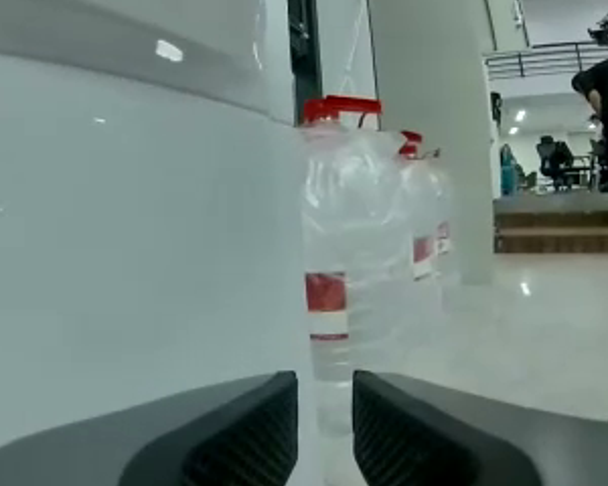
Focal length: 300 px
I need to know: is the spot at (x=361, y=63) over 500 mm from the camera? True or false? True
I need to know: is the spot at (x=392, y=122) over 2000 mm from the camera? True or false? False
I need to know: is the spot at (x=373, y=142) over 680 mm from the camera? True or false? False
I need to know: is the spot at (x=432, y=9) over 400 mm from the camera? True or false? True
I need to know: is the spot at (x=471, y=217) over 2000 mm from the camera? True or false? False
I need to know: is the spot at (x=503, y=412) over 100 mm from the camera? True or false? False
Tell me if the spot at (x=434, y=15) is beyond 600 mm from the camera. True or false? True
